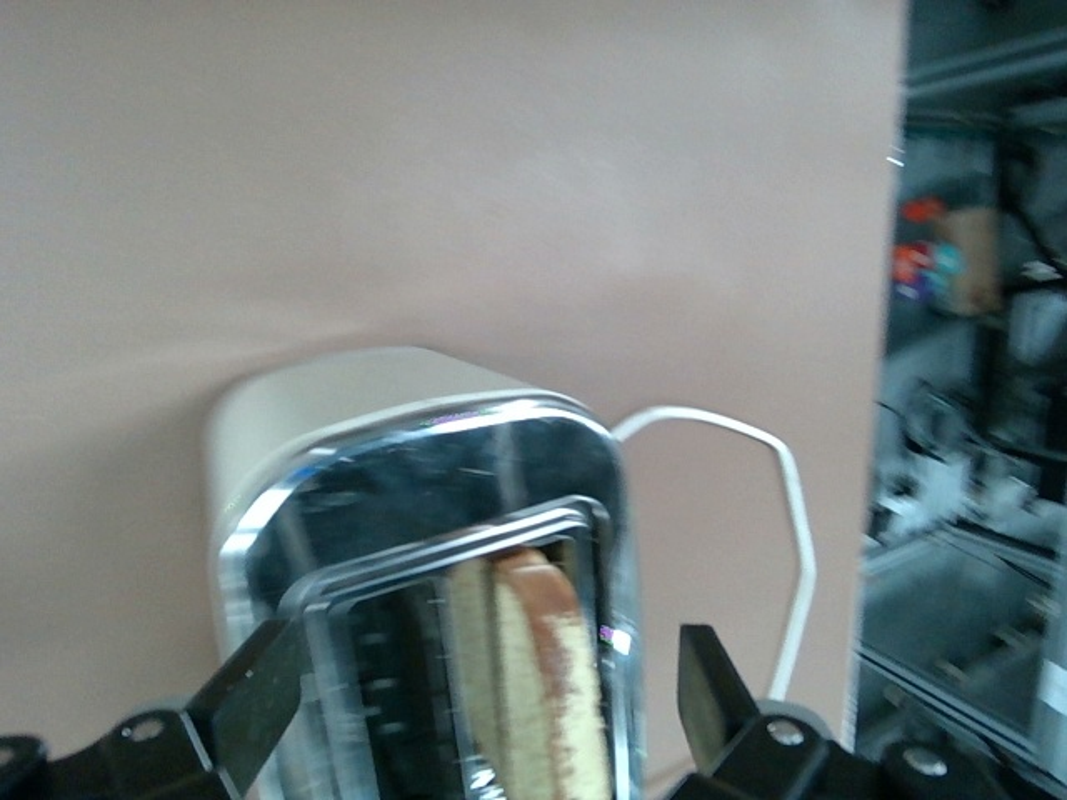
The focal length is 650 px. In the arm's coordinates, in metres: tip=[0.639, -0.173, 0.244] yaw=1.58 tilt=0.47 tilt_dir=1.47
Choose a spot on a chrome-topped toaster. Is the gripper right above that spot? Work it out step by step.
Chrome-topped toaster: at (359, 437)
Where the gripper would land: (420, 552)
Offset right in the image: about -0.018 m
Offset up in the image: about 0.041 m
Image right, in the arm's axes = (cos(yaw), sin(yaw)) = (cos(1.58), sin(1.58)) = (-0.009, 1.000)
Image up, in the arm's axes = (-sin(yaw), cos(yaw)) = (-1.000, -0.009)
Move = offset right * image right + offset up * image up = -0.018 * (-0.009, 1.000) + 0.041 * (-1.000, -0.009) = (-0.041, -0.018) m
Target = tip + move = (0.639, -0.173) + (-0.041, -0.018) = (0.598, -0.191) m
Length of the move = sqrt((-0.041)^2 + (-0.018)^2) = 0.045 m
Lined up (within 0.02 m)? 0.045 >= 0.02, so no
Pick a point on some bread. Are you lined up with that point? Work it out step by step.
Bread: at (537, 689)
Where the gripper would land: (420, 552)
Offset right in the image: about 0.031 m
Offset up in the image: about -0.046 m
Image right, in the arm's axes = (cos(yaw), sin(yaw)) = (cos(1.58), sin(1.58)) = (-0.009, 1.000)
Image up, in the arm's axes = (-sin(yaw), cos(yaw)) = (-1.000, -0.009)
Move = offset right * image right + offset up * image up = 0.031 * (-0.009, 1.000) + (-0.046) * (-1.000, -0.009) = (0.046, 0.031) m
Target = tip + move = (0.639, -0.173) + (0.046, 0.031) = (0.685, -0.142) m
Length of the move = sqrt(0.046^2 + 0.031^2) = 0.055 m
Lined up (within 0.02 m)? 0.055 >= 0.02, so no
